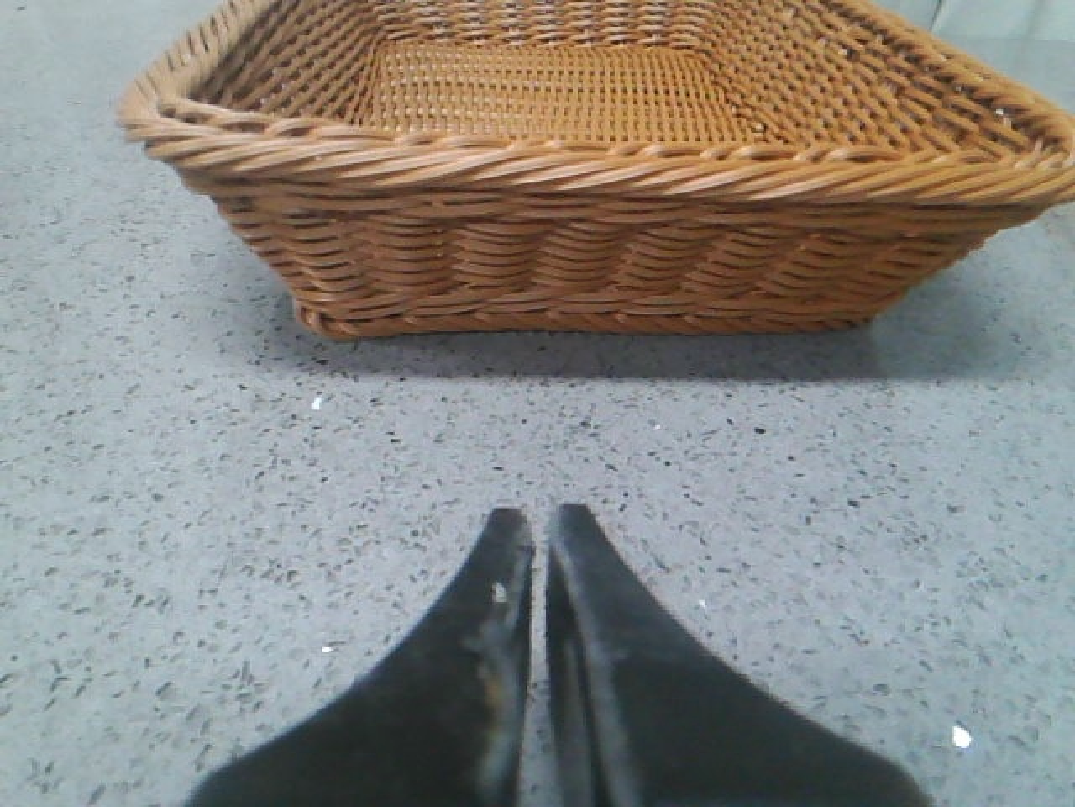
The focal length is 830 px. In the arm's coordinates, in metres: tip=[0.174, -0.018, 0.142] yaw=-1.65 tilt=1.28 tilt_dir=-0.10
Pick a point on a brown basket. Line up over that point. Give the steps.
Brown basket: pixel (692, 167)
Going straight down, the gripper lands at: (512, 753)
Offset right in the picture ≈ 0.033 m
Offset up in the picture ≈ 0.100 m
Picture right, in the arm's axes = (cos(yaw), sin(yaw)) = (cos(-1.65), sin(-1.65)) = (-0.079, -0.997)
Picture up, in the arm's axes = (-sin(yaw), cos(yaw)) = (0.997, -0.079)
Move = offset right × picture right + offset up × picture up = 0.033 × (-0.079, -0.997) + 0.100 × (0.997, -0.079) = (0.097, -0.041) m
Goal = tip + move = (0.174, -0.018) + (0.097, -0.041) = (0.271, -0.059) m
Length of the move = √(0.097² + (-0.041)²) = 0.105 m
Lined up to begin with (within 0.02 m)? 0.105 ≥ 0.02, so no
